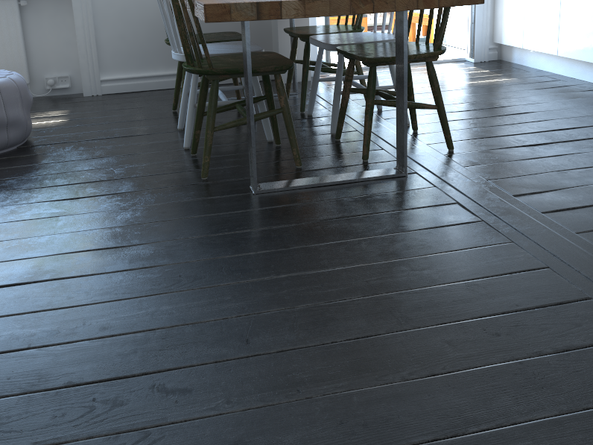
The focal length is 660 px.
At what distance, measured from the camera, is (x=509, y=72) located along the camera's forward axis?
14.9 feet

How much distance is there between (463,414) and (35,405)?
844 millimetres

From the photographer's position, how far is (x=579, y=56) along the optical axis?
160 inches

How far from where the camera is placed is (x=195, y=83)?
2.99m

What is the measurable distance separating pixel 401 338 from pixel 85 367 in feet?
2.33

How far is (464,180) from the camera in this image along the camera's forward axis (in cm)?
250

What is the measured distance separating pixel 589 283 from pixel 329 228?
0.77m

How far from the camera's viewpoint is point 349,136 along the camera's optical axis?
3158mm

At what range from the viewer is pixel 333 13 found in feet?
7.18

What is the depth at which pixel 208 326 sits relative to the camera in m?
1.63

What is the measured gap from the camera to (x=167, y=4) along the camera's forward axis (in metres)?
2.86

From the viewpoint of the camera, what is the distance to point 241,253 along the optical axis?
6.55ft

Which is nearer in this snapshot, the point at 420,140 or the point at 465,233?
the point at 465,233

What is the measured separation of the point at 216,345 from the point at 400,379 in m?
0.42

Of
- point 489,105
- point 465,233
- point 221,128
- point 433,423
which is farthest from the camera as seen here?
point 489,105

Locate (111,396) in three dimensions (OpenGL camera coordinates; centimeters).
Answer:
(-38, -35, -139)

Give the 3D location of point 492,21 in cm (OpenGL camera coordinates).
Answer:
(150, 153, -493)

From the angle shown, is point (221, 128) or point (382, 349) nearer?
point (382, 349)

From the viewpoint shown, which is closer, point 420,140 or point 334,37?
point 420,140

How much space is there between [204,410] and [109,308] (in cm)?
50

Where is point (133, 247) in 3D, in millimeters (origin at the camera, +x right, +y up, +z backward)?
(-510, -76, -2068)

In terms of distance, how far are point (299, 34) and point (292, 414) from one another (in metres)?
2.57

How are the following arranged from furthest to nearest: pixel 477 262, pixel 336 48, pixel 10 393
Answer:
pixel 336 48 > pixel 477 262 > pixel 10 393
